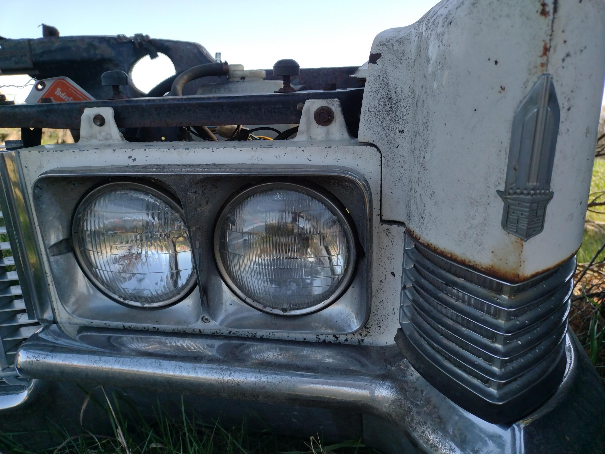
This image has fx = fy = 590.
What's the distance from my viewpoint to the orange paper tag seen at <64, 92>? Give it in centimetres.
About 87.7 centimetres
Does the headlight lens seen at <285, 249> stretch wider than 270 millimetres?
No
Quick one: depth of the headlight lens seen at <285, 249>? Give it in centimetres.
About 64.4 centimetres
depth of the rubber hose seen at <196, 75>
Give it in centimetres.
About 102.4 centimetres
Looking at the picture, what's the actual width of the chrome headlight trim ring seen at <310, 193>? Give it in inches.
About 6.2 inches
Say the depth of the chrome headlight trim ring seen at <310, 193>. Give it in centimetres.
About 63.1 centimetres
